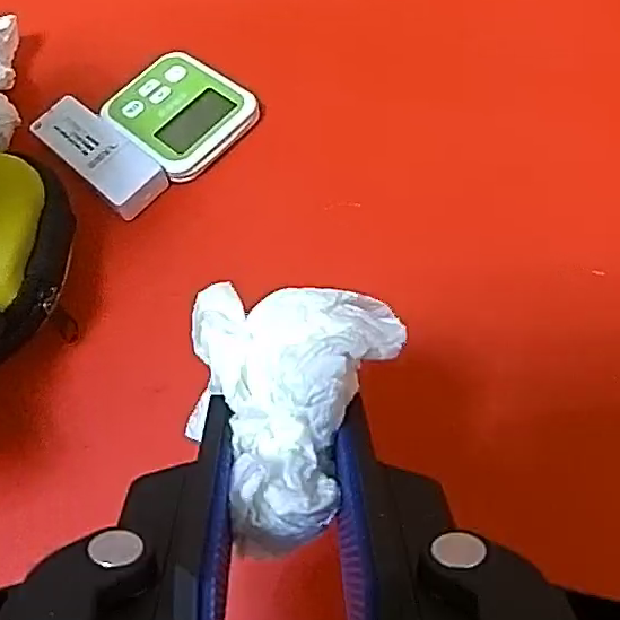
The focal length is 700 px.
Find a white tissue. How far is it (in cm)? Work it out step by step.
Location: (281, 359)
Edges: (284, 553), (301, 288)
Apparent size = sqrt((301 - 284)^2 + (553 - 288)^2) = 266 px
True size: about 4.5 cm
Depth = focal length * true size / apparent size = 700 * 4.5 / 266 = 11.8 cm
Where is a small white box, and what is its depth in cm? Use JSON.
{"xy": [124, 175], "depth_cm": 21.5}
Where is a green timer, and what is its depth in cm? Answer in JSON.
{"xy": [181, 108], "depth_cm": 22.8}
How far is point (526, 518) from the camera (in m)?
0.15
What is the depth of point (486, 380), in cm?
17.2
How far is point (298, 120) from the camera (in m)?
0.23
